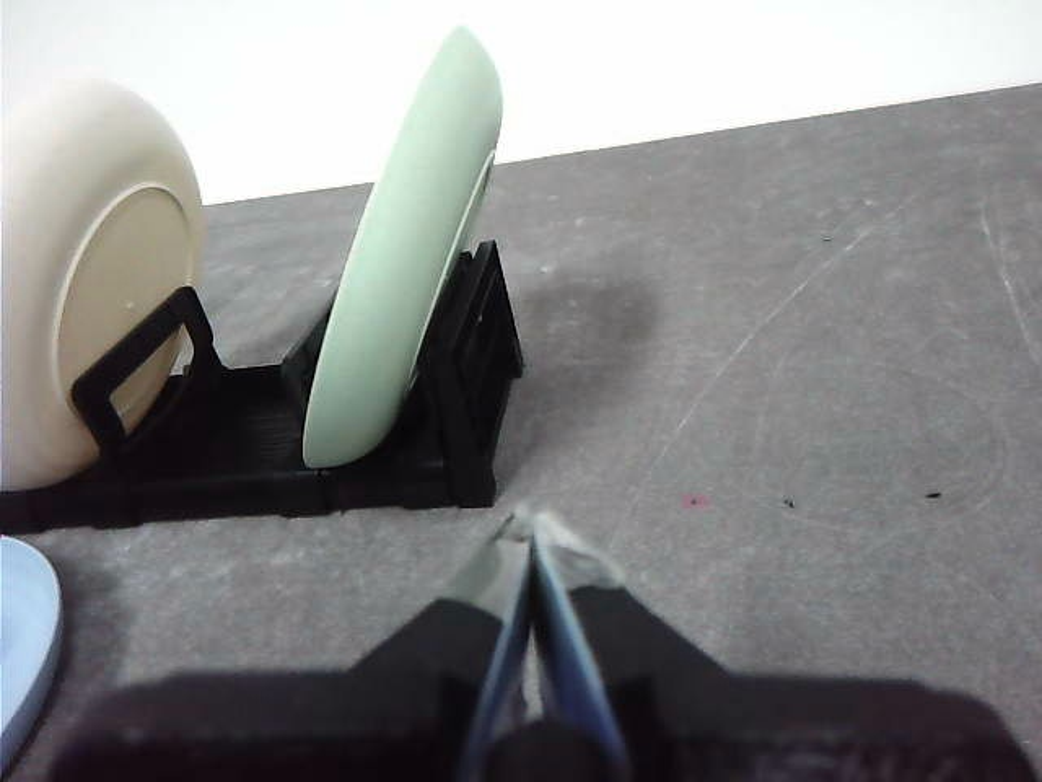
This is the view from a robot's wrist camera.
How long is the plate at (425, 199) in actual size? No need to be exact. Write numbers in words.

Seventeen centimetres

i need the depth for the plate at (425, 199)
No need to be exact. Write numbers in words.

Twenty-four centimetres

